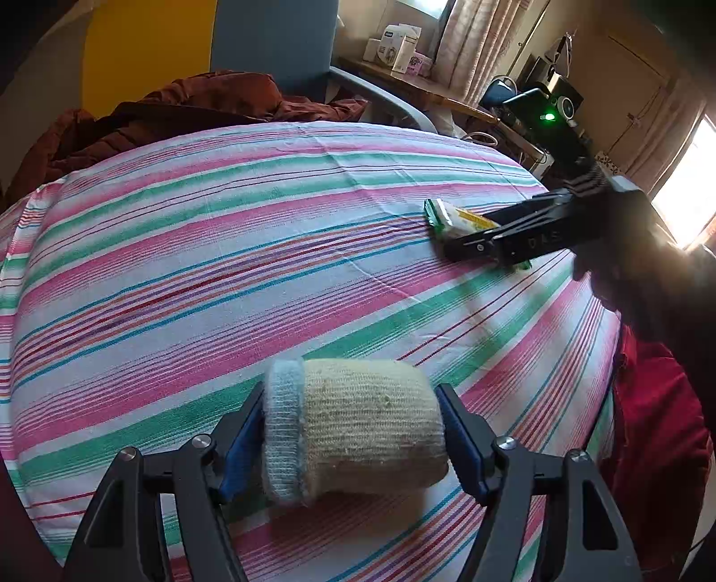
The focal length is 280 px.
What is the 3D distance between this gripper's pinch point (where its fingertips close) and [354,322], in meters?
0.039

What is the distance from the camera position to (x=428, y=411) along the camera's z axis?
92 mm

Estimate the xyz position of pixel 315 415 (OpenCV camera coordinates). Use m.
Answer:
(-0.012, 0.034, 0.087)

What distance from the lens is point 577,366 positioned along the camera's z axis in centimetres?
19.0

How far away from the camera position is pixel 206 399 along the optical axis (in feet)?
0.361

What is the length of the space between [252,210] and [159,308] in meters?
0.097

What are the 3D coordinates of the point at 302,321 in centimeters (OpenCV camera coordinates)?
(-2.6, 0.4, 14.6)

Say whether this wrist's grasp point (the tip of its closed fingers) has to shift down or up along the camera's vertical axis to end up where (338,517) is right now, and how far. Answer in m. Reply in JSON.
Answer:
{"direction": "down", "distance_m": 0.055}

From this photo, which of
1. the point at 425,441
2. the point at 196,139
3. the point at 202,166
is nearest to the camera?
the point at 425,441

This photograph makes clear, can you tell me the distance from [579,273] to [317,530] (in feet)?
0.799

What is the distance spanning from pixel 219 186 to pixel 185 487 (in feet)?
0.690

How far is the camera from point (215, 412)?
0.108 meters

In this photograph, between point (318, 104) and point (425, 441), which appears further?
point (318, 104)

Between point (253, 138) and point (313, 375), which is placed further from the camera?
point (253, 138)

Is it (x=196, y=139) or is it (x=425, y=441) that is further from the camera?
(x=196, y=139)

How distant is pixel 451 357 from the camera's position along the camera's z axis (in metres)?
0.160

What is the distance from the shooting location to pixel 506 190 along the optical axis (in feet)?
1.163

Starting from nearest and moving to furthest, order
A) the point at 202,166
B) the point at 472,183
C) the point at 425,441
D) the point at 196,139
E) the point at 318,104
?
the point at 425,441, the point at 202,166, the point at 196,139, the point at 472,183, the point at 318,104

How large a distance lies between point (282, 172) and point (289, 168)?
0.035 ft

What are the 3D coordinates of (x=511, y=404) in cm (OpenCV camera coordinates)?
(10.4, 6.0, 15.1)

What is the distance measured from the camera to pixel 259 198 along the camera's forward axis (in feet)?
0.623

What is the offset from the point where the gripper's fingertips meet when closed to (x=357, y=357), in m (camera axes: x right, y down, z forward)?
(0.003, -0.012, 0.013)

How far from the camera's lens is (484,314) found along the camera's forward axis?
18.8 cm

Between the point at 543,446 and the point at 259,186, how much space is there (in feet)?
0.942

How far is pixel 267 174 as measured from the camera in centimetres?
20.8

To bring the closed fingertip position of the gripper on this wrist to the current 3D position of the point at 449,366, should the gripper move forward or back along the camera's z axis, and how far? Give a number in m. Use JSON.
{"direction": "forward", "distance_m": 0.026}

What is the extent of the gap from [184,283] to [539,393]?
0.246 meters
